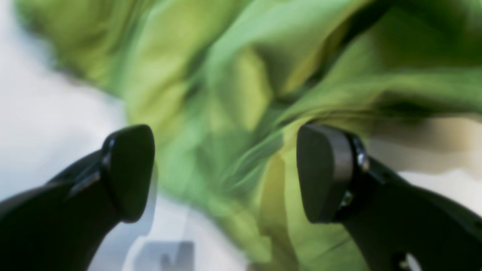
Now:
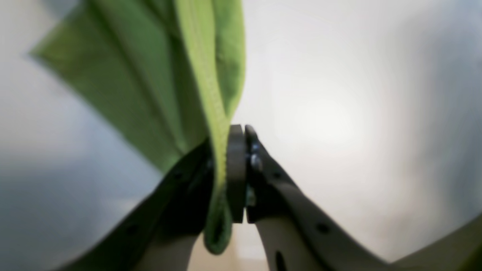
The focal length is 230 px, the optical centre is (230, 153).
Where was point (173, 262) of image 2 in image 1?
on the gripper
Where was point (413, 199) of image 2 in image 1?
out of view
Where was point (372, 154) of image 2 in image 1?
out of view
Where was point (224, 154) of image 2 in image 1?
moved
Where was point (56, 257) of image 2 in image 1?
out of view
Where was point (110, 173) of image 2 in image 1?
out of view
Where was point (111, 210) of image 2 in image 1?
out of view
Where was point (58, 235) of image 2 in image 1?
out of view
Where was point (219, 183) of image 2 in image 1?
moved
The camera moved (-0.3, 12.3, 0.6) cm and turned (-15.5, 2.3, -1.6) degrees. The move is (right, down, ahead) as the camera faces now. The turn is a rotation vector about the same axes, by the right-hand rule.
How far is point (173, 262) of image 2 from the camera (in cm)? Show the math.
Match in image 1: it moves with the camera, so can't triangulate
Depth by eye ≈ 7.6 cm
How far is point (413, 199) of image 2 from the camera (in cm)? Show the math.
Match in image 1: out of view, so can't triangulate
Depth by eye ≈ 19.5 cm
